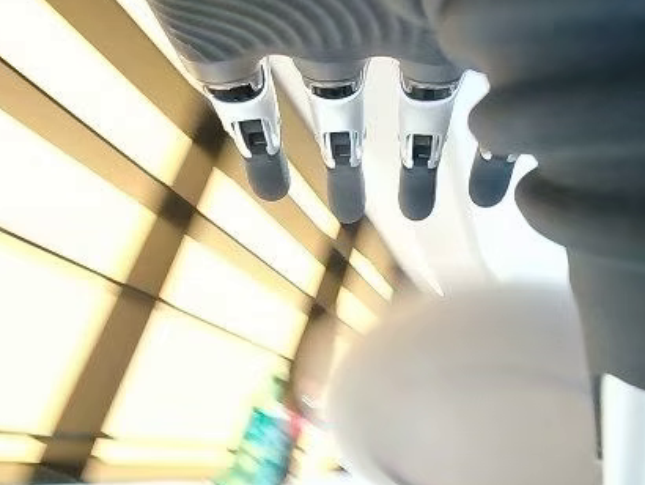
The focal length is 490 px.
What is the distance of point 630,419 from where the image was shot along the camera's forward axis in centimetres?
7.3

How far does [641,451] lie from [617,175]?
4.8cm

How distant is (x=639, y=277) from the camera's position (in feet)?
0.199

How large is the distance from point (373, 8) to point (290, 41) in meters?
0.020

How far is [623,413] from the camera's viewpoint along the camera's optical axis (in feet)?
0.240

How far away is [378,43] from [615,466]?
0.280ft

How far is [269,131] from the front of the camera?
158mm

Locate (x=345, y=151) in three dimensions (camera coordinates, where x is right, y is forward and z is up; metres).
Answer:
(0.008, 0.179, 0.032)

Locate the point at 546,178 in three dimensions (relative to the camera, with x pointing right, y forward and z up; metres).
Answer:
(0.030, 0.065, 0.008)

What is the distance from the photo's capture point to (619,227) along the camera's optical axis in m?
0.058

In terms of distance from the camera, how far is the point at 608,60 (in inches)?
1.99

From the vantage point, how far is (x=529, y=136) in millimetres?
61

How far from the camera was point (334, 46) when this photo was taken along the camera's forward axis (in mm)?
93

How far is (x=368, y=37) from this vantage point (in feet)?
0.293

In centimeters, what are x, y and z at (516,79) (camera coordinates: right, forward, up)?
(2.3, 5.9, 1.9)
